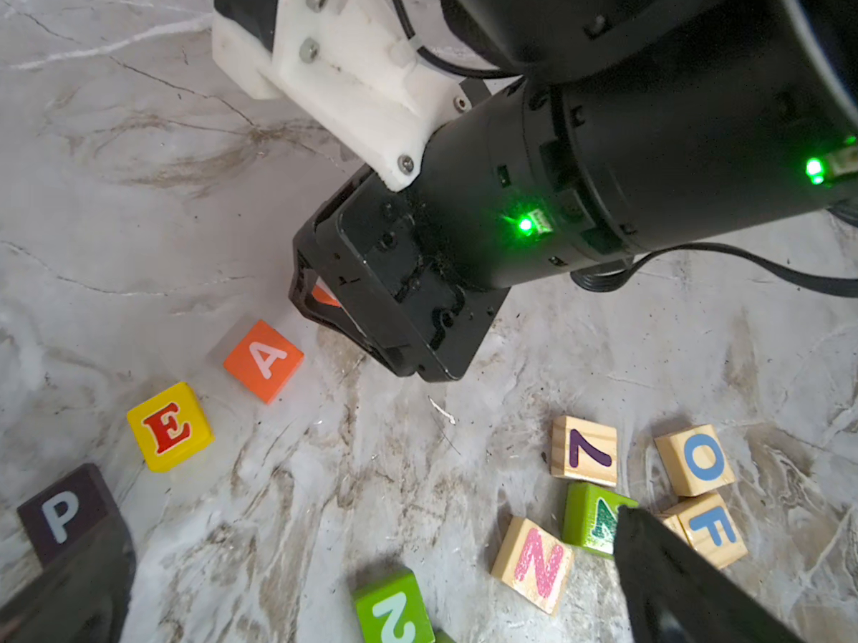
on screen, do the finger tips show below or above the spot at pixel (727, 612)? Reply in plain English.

In the image, the finger tips are above the spot at pixel (727, 612).

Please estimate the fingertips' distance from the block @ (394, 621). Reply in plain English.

The distance separating the block @ (394, 621) from the fingertips is 0.155 metres.

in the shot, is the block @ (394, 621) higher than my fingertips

No.

